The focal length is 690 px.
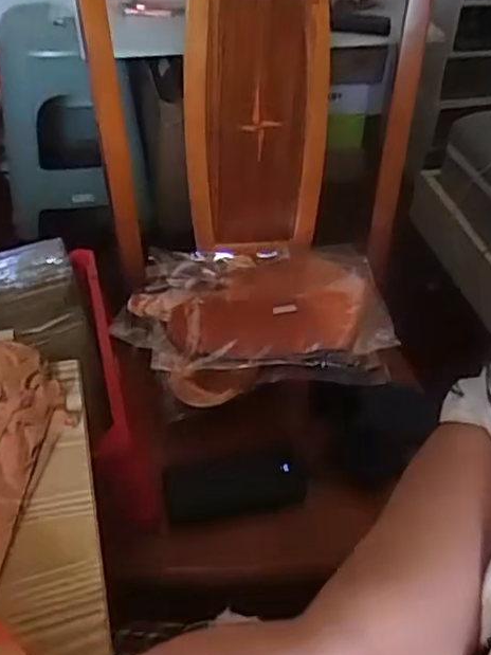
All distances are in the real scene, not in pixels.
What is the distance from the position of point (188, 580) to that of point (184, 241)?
142.4 cm

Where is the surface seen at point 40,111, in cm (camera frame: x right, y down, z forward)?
(-53.2, -56.1, 178.6)

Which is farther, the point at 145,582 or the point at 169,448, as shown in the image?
the point at 169,448

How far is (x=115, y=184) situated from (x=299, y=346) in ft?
1.506

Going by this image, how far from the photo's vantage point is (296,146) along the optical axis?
3.386 ft

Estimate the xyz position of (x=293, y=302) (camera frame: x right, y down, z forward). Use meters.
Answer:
(0.065, -0.034, 0.925)

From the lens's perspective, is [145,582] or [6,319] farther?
[6,319]

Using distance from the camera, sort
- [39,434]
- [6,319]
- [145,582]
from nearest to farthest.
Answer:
[39,434] < [145,582] < [6,319]

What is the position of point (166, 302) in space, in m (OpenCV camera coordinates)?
(-0.106, -0.034, 0.923)

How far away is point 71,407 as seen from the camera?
0.448m

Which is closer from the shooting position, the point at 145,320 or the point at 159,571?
the point at 159,571

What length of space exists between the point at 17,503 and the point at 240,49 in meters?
0.661

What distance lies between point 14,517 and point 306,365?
0.483 metres

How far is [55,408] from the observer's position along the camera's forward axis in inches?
17.53

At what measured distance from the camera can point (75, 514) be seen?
15.38 inches

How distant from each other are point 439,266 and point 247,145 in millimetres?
994

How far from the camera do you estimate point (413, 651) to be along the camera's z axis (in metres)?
0.280

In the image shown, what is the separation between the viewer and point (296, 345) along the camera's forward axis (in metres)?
0.837

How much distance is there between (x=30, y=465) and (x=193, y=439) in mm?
468

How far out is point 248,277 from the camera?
968 millimetres

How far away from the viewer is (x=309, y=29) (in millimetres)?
922

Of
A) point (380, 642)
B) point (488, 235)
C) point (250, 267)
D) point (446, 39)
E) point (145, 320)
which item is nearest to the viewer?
point (380, 642)

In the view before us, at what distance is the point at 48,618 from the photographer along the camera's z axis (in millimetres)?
345
